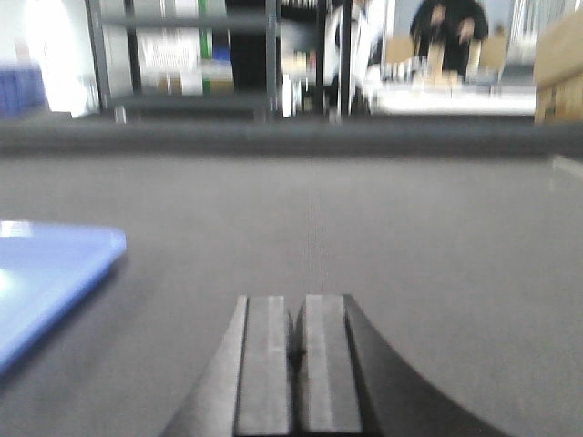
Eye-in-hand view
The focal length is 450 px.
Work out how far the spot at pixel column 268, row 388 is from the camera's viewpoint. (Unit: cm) 8.2 cm
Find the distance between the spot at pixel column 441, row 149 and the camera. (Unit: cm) 97.5 cm
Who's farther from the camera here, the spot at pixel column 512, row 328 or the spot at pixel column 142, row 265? The spot at pixel column 142, row 265
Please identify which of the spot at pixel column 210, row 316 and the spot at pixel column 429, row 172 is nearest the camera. The spot at pixel column 210, row 316
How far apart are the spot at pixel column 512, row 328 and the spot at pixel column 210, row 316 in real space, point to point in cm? 27.2 cm
